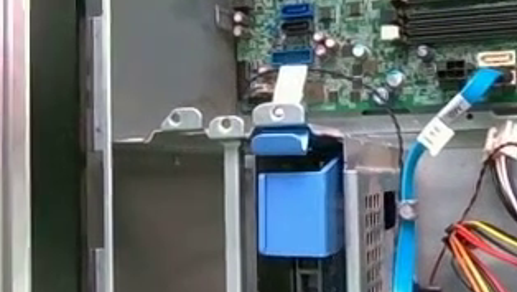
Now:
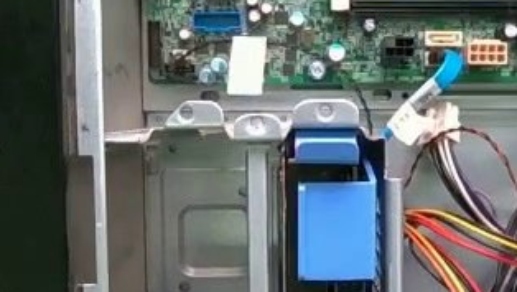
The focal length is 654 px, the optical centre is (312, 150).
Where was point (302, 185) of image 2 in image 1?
[261, 175]
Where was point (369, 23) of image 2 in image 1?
[421, 50]
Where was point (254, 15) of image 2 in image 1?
[320, 50]
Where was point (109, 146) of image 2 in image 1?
[119, 144]
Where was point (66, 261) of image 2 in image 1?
[81, 229]
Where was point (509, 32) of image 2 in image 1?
out of view
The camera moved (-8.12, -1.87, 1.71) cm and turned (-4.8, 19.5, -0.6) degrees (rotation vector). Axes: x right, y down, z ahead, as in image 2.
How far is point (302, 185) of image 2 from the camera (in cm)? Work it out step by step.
In image 1: (261, 175)
Lens distortion: small
With the camera's turn undone = (261, 175) rotated by (4.8, -19.5, 0.6) degrees = (21, 118)
Shift in x = 21 − 302 = -281 px
Pixels from centre = 21 − 312 = -291 px
Depth = (focal length × move right − pixels from centre × move ahead) ÷ shift = (654 × (-8.12) − (-291) × 1.71) ÷ (-281) = (-5310.48 − (-497.61)) ÷ (-281) = -4812.87 ÷ (-281) = 17.1 cm
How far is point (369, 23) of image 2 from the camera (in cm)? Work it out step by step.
In image 1: (421, 50)
Lens distortion: small
With the camera's turn undone = (421, 50) rotated by (4.8, -19.5, 0.6) degrees = (197, -8)
Shift in x = 197 − 369 = -172 px
Pixels from centre = 197 − 312 = -115 px
Depth = (focal length × move right − pixels from centre × move ahead) ÷ shift = (654 × (-8.12) − (-115) × 1.71) ÷ (-172) = (-5310.48 − (-196.65)) ÷ (-172) = -5113.83 ÷ (-172) = 29.7 cm
